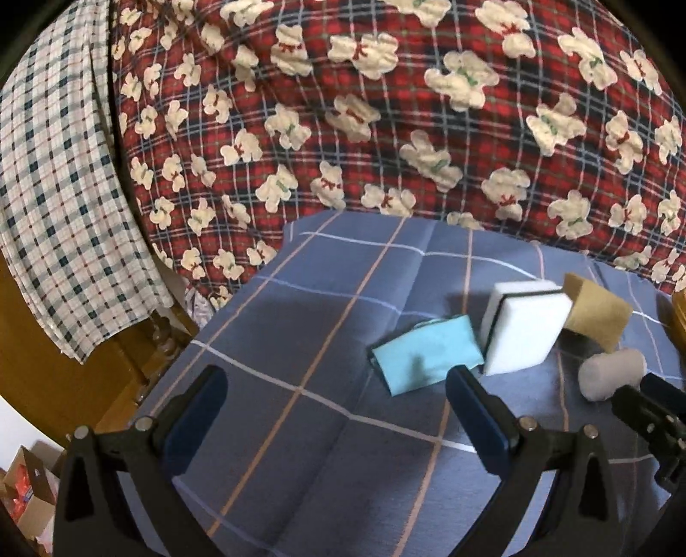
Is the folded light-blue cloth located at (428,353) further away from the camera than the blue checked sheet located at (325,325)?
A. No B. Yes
A. No
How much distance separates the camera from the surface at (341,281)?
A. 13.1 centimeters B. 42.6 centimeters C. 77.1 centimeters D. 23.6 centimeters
D. 23.6 centimeters
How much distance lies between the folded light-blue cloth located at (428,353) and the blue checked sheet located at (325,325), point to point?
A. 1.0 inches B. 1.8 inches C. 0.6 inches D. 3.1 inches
D. 3.1 inches
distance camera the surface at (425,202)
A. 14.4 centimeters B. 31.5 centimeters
B. 31.5 centimeters
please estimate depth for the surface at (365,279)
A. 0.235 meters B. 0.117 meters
A. 0.235 meters
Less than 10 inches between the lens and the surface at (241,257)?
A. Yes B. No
B. No
